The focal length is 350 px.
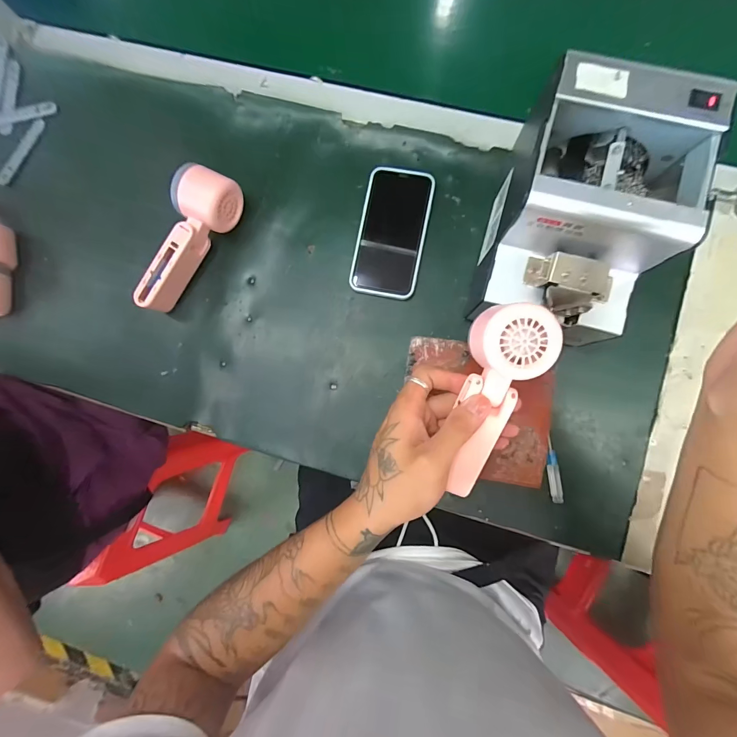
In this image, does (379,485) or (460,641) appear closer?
(379,485)

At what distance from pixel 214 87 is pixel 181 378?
347 millimetres

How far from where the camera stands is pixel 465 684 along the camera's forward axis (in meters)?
0.28

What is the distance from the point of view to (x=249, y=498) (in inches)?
44.67

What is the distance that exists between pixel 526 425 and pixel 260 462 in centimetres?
95.8

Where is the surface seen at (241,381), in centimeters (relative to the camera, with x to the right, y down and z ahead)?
(-14.5, 1.5, 40.2)

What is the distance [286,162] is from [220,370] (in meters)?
0.26

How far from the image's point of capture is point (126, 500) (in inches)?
23.62

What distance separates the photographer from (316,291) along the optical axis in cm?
40.8

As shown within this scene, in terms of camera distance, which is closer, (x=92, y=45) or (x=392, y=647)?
(x=392, y=647)

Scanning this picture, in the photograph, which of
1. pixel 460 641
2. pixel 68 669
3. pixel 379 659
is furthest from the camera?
pixel 68 669

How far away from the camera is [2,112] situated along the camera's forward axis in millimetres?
435

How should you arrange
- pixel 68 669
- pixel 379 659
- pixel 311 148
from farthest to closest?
1. pixel 68 669
2. pixel 311 148
3. pixel 379 659

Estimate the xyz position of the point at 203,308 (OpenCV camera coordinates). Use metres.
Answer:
(-0.193, -0.070, 0.412)

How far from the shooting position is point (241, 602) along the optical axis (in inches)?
12.09

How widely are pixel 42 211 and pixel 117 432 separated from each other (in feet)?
1.07

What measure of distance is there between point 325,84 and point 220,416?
1.365 ft

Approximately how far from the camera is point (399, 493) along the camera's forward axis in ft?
0.87

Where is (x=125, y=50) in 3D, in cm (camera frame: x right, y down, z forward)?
(-30.4, -39.8, 44.0)

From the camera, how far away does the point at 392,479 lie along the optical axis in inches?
10.51

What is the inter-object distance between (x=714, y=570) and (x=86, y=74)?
2.597 feet

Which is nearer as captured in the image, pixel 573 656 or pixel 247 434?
pixel 247 434

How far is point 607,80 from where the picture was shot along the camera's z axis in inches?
10.00
